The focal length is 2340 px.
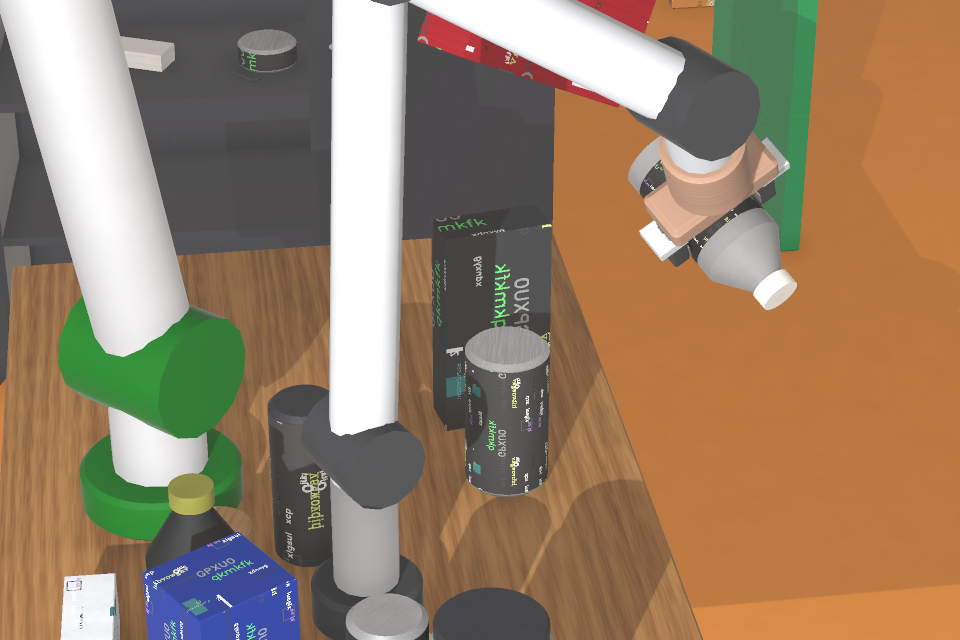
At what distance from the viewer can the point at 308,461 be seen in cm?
171.1

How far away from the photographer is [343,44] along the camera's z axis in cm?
147.4

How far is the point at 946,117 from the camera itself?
4251 millimetres

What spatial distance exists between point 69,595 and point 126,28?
6.439ft

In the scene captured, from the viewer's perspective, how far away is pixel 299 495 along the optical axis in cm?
172.6

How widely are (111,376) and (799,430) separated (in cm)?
175.9

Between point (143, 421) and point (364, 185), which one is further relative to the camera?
point (143, 421)

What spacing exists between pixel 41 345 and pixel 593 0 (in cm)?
56.8

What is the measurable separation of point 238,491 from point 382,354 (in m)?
0.29

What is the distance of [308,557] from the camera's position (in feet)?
5.75

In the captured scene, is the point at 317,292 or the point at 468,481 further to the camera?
the point at 317,292

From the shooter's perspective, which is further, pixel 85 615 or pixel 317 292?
pixel 317 292

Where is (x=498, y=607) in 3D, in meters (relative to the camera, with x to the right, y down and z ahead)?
(0.012, 0.182, 1.480)

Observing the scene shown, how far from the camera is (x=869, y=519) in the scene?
314.6 cm

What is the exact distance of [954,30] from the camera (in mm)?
4601

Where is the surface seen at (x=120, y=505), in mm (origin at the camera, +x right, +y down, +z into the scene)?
(-273, 141, 1778)

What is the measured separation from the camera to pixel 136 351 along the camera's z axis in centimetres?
172.8

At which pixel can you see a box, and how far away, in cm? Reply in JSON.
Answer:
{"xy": [484, 290], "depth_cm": 187.2}
